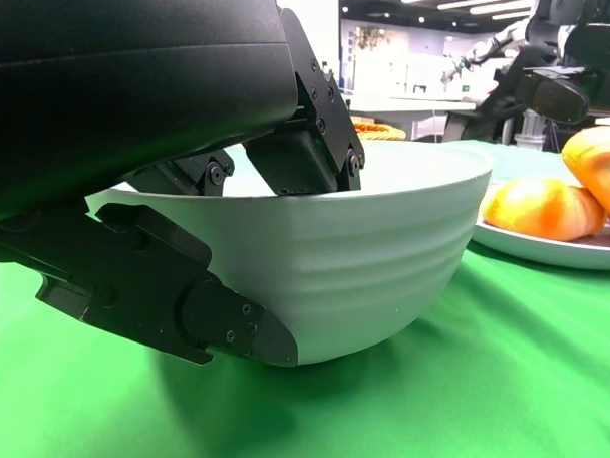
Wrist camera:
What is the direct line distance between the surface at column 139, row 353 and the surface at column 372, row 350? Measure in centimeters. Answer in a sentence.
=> In the real scene, the surface at column 139, row 353 and the surface at column 372, row 350 are separated by 12.8 cm, point to point.
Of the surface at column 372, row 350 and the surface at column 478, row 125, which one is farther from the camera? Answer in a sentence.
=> As for the surface at column 478, row 125 and the surface at column 372, row 350, the farther away is the surface at column 478, row 125.
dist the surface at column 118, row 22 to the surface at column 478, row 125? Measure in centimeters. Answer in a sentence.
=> The segment joining the surface at column 118, row 22 and the surface at column 478, row 125 has a length of 215.5 cm.
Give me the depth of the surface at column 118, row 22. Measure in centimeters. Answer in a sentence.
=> The z-distance from the camera to the surface at column 118, row 22 is 6.8 cm.
